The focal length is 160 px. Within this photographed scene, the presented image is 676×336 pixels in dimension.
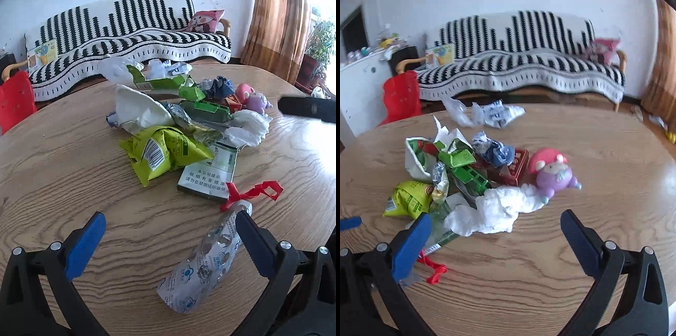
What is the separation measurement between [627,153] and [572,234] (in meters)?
0.301

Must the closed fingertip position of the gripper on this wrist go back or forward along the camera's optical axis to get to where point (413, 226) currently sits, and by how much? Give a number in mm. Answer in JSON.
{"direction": "back", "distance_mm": 44}

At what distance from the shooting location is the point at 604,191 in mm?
225

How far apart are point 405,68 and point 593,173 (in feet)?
4.747

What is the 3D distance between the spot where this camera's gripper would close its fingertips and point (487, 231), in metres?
0.051

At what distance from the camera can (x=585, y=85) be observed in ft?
2.662

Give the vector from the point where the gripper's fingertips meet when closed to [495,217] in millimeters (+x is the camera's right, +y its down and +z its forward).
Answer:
(-5, 14, 35)

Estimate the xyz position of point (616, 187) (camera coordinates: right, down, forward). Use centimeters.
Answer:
(18.8, 3.3, 22.7)

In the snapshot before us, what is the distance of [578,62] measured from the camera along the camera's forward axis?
0.778 meters

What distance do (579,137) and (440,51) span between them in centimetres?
147.8

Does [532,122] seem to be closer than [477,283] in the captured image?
No

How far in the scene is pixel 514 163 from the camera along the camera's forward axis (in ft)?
0.767

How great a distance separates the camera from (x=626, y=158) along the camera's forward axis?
270 mm

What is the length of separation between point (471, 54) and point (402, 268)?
1530 mm

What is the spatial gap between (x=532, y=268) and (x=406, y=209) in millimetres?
181

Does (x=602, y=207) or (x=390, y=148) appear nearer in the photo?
(x=602, y=207)

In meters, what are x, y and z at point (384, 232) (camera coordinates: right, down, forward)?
(-0.203, 0.108, 0.190)

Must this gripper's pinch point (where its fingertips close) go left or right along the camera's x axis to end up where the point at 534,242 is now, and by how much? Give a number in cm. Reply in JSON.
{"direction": "right", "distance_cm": 4.3}

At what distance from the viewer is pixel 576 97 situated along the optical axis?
0.912 meters

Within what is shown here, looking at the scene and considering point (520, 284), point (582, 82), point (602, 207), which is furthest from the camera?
point (582, 82)

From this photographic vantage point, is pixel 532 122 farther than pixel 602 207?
Yes

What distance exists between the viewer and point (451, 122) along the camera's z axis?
39.4cm

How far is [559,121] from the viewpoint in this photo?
36.3cm

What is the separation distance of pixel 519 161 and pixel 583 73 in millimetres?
897

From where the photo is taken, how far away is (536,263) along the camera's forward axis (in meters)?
0.165

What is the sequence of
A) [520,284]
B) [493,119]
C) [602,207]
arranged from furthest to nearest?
[493,119], [602,207], [520,284]

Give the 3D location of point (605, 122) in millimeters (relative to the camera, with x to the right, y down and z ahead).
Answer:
(263, -121, 358)
